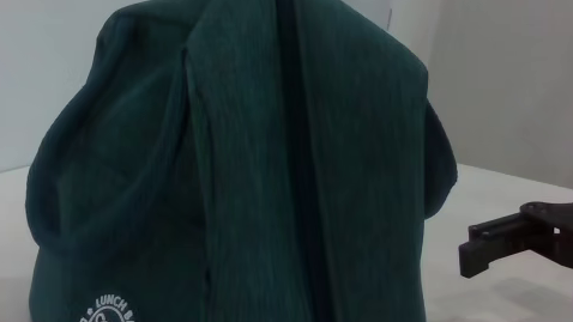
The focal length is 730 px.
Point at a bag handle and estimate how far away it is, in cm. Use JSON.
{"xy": [92, 242], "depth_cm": 28.7}
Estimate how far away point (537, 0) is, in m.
1.424
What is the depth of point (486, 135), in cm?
150.2
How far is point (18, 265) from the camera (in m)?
0.471
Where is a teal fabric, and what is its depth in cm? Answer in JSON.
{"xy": [249, 133], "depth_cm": 25.4}
